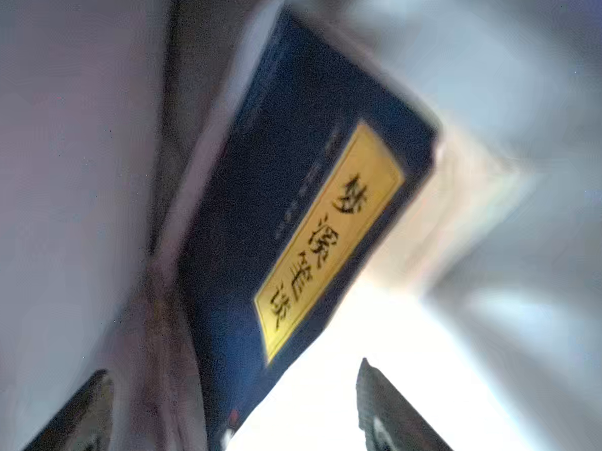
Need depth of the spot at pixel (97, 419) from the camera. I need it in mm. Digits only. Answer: 80
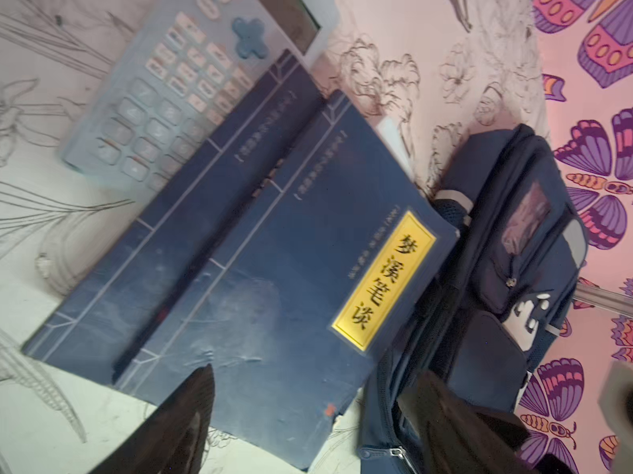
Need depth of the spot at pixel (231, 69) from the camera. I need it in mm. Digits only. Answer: 145
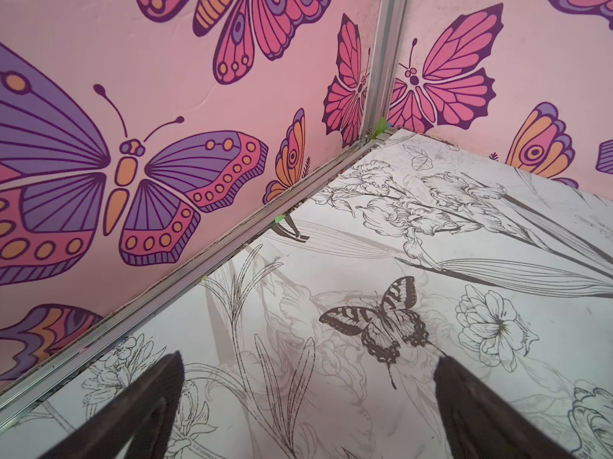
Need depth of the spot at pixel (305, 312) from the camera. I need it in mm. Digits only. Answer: 207
